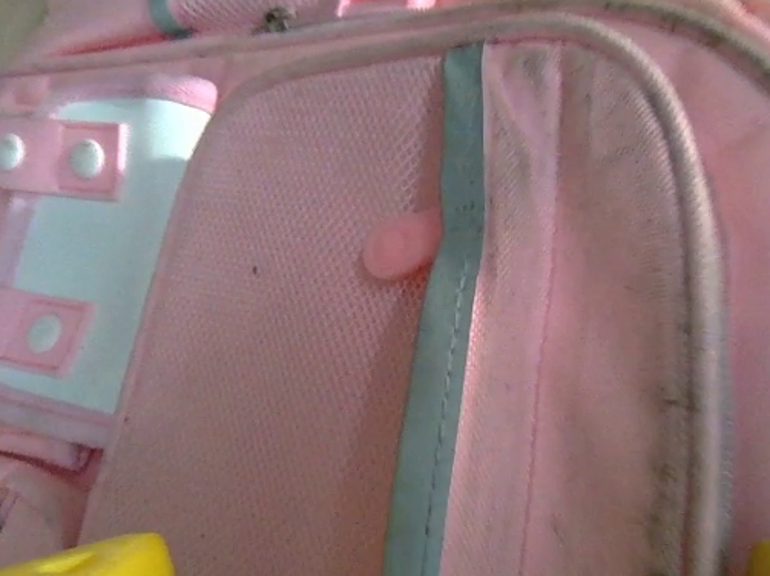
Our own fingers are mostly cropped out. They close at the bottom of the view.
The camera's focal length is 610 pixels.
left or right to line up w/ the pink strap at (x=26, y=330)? Left, no doubt.
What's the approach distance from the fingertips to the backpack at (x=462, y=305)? Roughly 3.6 cm.
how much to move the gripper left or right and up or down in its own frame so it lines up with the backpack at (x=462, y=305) Move the gripper 0.1 cm right and 2.9 cm up.
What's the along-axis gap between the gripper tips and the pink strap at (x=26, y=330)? Approximately 9.7 cm.
